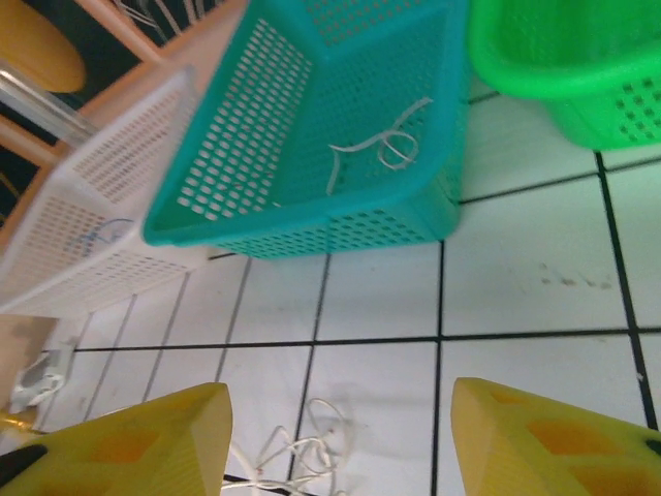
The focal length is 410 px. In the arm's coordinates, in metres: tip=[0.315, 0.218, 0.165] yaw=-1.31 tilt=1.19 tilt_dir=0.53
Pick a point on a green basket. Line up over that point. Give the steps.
Green basket: at (602, 85)
Going straight down, the gripper lands at: (521, 482)
Error right in the image ≈ 0.094 m
Error up in the image ≈ 0.128 m
Image right, in the arm's axes = (cos(yaw), sin(yaw)) = (cos(-1.31), sin(-1.31)) = (0.258, -0.966)
Image up, in the arm's axes = (-sin(yaw), cos(yaw)) = (0.966, 0.258)
Move = error right × image right + error up × image up = 0.094 × (0.258, -0.966) + 0.128 × (0.966, 0.258) = (0.148, -0.058) m
Target = tip + move = (0.315, 0.218) + (0.148, -0.058) = (0.463, 0.160) m
Length of the move = √(0.148² + (-0.058)²) = 0.159 m
Lined up already (within 0.02 m)? 0.159 ≥ 0.02, so no
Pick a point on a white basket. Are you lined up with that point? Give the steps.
White basket: at (65, 283)
Going straight down, the gripper lands at: (521, 482)
Error right in the image ≈ -0.371 m
Error up in the image ≈ 0.199 m
Image right, in the arm's axes = (cos(yaw), sin(yaw)) = (cos(-1.31), sin(-1.31)) = (0.258, -0.966)
Image up, in the arm's axes = (-sin(yaw), cos(yaw)) = (0.966, 0.258)
Move = error right × image right + error up × image up = -0.371 × (0.258, -0.966) + 0.199 × (0.966, 0.258) = (0.097, 0.410) m
Target = tip + move = (0.315, 0.218) + (0.097, 0.410) = (0.412, 0.628) m
Length of the move = √(0.097² + 0.410²) = 0.421 m
Lined up (within 0.02 m)? 0.421 ≥ 0.02, so no
